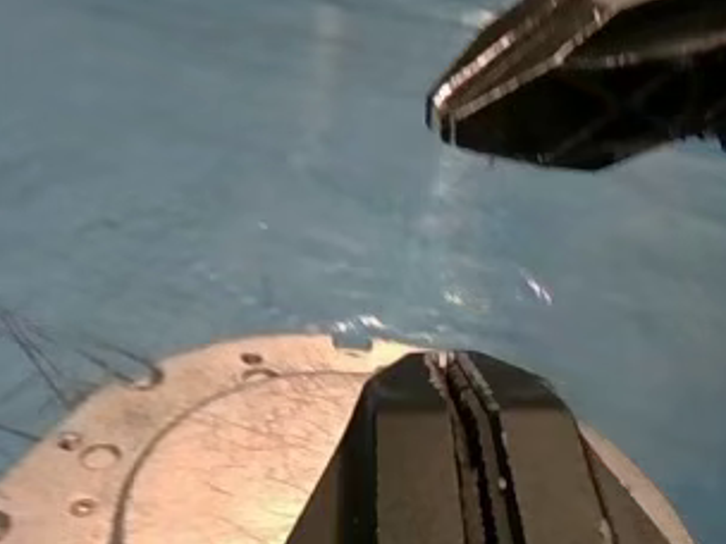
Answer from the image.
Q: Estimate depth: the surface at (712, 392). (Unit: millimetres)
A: About 240 millimetres.
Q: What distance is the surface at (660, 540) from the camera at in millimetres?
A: About 70 millimetres.
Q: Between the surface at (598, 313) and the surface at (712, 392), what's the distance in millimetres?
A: About 39 millimetres.
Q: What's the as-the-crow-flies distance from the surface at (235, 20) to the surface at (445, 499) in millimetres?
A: About 416 millimetres.
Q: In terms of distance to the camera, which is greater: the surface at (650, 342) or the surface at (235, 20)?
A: The surface at (235, 20).
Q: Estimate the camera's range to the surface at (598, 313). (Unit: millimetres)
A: About 265 millimetres.
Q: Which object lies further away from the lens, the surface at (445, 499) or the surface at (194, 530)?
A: The surface at (194, 530).
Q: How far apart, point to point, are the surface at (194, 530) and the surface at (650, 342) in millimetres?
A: About 176 millimetres.
